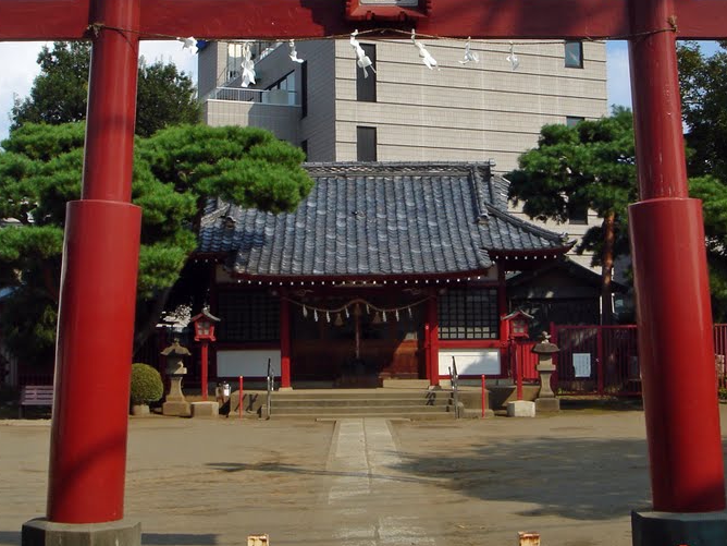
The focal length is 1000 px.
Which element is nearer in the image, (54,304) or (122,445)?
(122,445)

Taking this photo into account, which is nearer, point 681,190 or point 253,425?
point 681,190

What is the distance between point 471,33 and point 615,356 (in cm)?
2008

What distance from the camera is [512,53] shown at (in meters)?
8.77

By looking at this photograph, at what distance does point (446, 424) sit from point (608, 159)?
9.02 metres

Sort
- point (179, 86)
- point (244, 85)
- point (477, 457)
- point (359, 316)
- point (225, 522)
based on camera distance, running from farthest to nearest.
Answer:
point (179, 86)
point (359, 316)
point (477, 457)
point (225, 522)
point (244, 85)

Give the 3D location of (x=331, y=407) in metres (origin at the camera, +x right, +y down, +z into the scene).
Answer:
(-0.75, 3.15, 23.79)

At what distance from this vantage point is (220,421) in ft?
74.8

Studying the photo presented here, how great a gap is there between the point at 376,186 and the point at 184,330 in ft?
23.7

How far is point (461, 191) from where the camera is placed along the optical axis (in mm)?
28606

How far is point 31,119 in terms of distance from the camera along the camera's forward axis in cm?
3774

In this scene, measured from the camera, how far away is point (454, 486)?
12904mm

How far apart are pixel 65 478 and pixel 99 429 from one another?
1.21 ft

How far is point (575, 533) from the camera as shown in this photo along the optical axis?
9.62 m

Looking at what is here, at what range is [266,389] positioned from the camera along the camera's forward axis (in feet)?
84.1

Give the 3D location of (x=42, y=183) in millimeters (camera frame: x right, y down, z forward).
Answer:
(-6741, -1888, 21201)

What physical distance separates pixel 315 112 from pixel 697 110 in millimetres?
15032

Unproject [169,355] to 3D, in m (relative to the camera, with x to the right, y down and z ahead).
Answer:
(-4.53, 1.92, 23.63)

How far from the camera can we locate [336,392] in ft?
79.7

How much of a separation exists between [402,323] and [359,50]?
18.4 metres

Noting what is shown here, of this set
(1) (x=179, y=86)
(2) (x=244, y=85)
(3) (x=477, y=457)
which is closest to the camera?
(2) (x=244, y=85)

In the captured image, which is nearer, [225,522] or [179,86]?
[225,522]

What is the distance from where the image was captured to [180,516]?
36.4ft
